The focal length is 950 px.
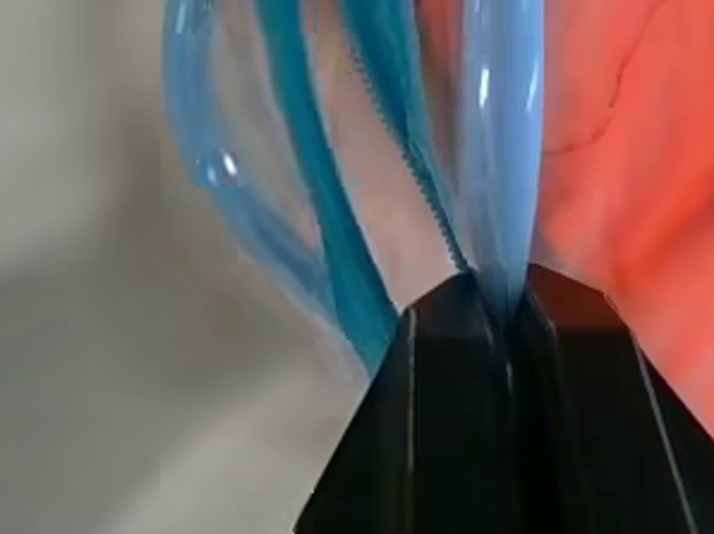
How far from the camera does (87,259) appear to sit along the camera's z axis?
11.6cm

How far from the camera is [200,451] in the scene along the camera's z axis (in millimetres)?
124

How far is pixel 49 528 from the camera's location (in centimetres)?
11.2

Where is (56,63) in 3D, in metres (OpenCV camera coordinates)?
(-0.036, -0.024, 0.116)

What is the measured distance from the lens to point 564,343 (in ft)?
0.244

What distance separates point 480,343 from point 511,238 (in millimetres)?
15

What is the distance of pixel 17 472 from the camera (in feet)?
0.361

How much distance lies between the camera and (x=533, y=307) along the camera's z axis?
3.19 inches

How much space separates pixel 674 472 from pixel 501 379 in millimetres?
14

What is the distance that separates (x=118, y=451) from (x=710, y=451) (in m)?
0.074

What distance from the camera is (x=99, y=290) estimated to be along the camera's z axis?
11.7 centimetres

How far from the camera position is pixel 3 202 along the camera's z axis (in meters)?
0.111

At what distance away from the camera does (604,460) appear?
64mm

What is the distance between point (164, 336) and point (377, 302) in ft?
0.102

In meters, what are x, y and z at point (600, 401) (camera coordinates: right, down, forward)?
(0.018, 0.010, 0.069)

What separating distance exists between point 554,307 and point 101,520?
0.064m

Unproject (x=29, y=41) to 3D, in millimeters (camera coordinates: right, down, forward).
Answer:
(-38, -27, 114)
